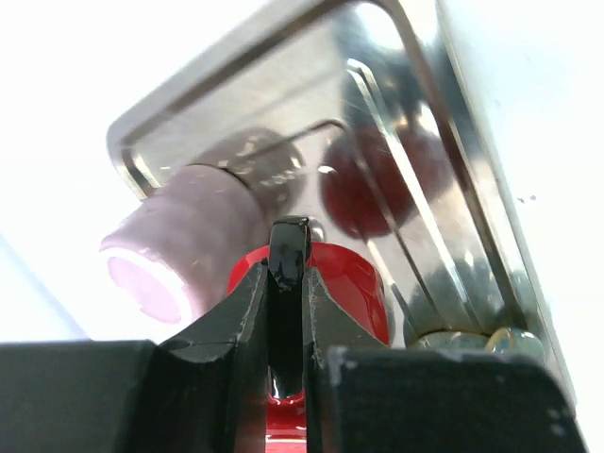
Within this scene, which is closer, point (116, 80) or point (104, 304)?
point (116, 80)

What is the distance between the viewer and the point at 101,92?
270mm

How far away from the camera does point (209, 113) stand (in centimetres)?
24.0

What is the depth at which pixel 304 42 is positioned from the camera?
189mm

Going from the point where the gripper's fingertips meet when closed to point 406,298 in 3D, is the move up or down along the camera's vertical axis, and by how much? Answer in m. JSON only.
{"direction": "down", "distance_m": 0.032}

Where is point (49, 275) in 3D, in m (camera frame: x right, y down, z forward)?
(-0.357, 0.063, 0.523)

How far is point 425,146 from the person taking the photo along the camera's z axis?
7.72 inches

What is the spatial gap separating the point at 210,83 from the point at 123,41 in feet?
0.230

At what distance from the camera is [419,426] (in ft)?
0.096

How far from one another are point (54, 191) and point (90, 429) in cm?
42.9

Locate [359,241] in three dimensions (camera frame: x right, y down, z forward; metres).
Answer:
(0.040, 0.007, 0.253)

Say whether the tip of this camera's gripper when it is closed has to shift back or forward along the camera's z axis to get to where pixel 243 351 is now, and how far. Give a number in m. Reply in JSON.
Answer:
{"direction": "back", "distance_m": 0.075}

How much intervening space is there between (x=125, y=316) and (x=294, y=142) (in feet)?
1.305

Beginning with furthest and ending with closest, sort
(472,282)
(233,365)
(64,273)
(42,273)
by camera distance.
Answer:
1. (42,273)
2. (64,273)
3. (472,282)
4. (233,365)

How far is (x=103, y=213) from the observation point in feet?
1.210

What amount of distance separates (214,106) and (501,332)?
225mm

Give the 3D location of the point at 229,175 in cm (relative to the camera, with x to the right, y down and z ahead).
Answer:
(-5.0, -3.9, 26.3)

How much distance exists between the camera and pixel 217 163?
0.264 meters

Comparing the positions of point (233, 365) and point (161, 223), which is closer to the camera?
point (233, 365)

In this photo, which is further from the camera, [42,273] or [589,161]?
[42,273]

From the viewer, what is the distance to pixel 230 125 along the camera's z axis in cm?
23.9

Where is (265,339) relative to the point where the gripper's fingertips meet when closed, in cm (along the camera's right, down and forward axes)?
(-0.5, 1.6, -3.7)

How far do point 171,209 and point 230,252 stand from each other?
0.045m

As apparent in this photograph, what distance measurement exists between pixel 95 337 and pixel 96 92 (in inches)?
18.53

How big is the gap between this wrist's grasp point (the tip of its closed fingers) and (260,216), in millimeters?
124

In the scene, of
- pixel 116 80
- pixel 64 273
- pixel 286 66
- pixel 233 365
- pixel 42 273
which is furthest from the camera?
pixel 42 273

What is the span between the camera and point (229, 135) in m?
0.245
